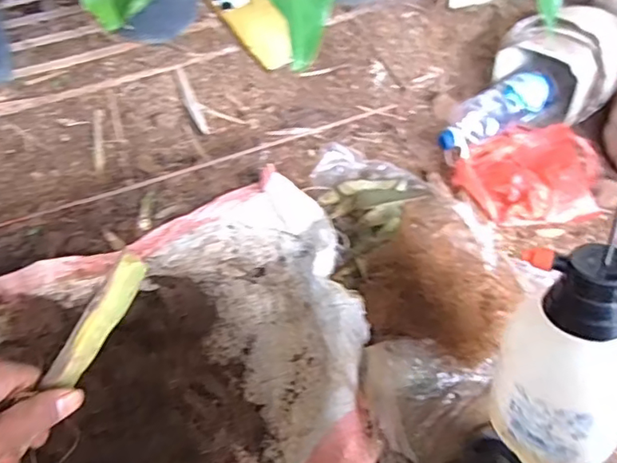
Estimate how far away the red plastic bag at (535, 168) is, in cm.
93.4
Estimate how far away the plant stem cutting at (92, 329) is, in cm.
40.1
